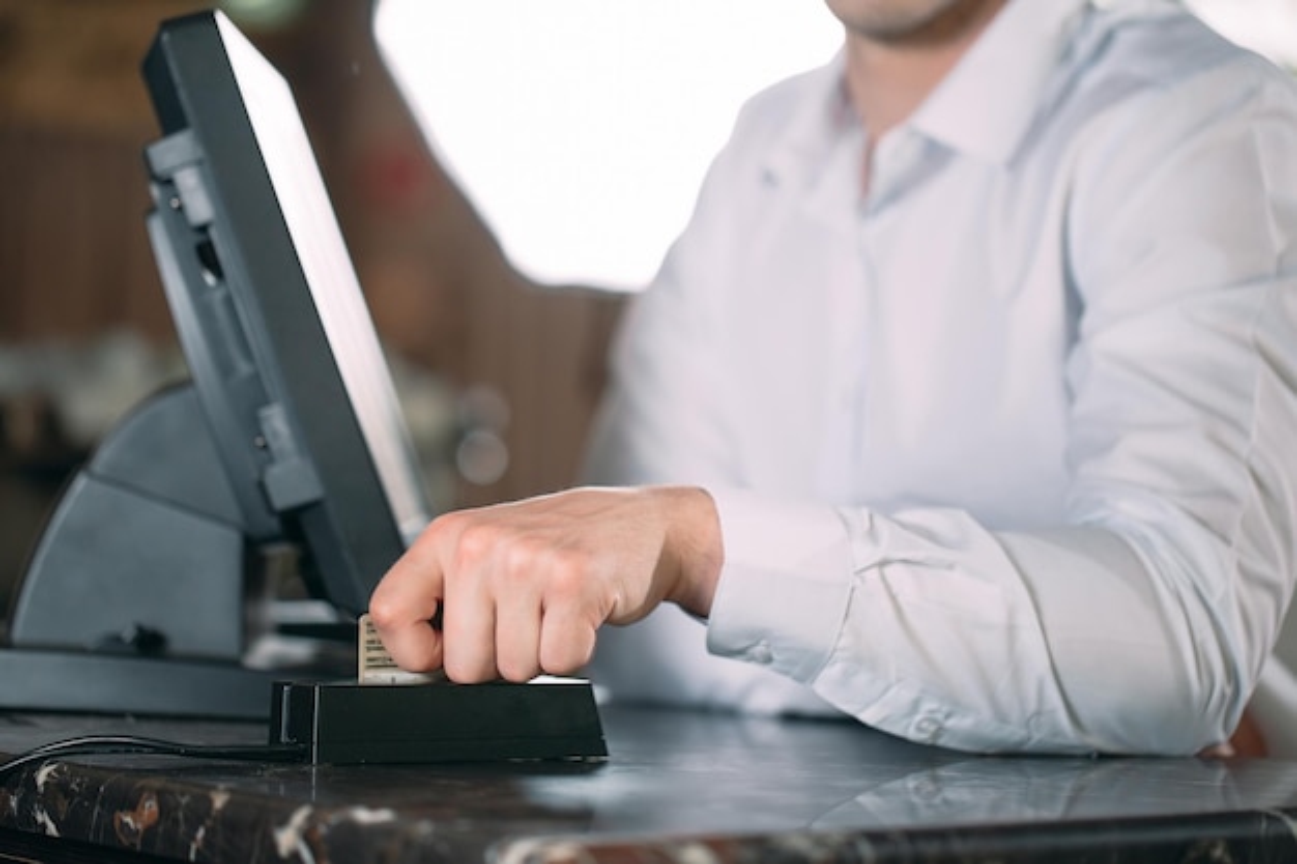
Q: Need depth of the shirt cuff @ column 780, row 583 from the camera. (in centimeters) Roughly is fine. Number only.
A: 113
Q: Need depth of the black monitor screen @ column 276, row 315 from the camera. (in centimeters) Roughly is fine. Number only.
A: 118
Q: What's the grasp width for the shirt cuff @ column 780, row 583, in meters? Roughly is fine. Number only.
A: 0.07
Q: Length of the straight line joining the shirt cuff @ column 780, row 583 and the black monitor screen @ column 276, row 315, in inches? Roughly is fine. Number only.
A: 10
